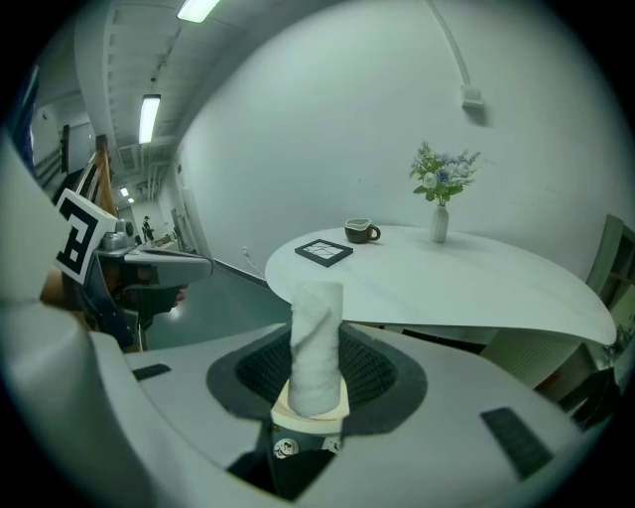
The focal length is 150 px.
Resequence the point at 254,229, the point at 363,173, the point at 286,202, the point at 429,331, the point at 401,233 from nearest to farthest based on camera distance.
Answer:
the point at 429,331 → the point at 401,233 → the point at 363,173 → the point at 286,202 → the point at 254,229

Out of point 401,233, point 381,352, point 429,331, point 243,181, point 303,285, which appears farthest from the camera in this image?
point 243,181

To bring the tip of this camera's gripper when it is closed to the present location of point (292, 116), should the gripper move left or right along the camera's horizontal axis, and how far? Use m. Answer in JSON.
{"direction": "left", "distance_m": 0.139}

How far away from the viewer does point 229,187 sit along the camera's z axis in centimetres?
123.4

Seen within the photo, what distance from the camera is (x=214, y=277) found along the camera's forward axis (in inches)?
72.92

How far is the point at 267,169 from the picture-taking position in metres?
0.927

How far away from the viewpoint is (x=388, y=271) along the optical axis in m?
0.339

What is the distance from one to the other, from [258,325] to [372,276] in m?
1.142

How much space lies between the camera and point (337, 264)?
1.303 ft

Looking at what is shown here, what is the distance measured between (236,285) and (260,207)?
106.2 cm

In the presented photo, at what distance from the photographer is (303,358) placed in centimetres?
9.0

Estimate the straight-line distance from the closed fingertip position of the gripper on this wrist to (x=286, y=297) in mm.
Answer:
205

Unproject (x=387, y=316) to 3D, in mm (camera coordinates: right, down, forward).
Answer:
(116, 106, 224)

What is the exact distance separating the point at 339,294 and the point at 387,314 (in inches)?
6.85

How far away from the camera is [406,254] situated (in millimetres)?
401

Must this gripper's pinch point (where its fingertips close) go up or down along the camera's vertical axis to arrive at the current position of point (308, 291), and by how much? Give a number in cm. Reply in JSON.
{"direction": "up", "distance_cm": 2.6}

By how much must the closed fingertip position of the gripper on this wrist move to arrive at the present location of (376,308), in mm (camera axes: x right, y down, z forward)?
(110, 45, 137)

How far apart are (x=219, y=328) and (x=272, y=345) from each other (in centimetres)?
142.2

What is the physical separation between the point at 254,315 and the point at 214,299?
609 mm

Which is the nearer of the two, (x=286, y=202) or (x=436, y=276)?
(x=436, y=276)

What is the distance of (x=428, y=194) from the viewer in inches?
14.42

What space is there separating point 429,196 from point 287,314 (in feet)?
4.098

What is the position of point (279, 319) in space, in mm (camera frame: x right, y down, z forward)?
(-319, 567, 1170)

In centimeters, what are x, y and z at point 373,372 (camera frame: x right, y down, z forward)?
(2.9, 6.3, 6.3)

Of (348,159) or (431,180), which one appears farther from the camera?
(348,159)

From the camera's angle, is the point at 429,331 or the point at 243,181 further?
the point at 243,181

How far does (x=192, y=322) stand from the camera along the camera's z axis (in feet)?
3.621
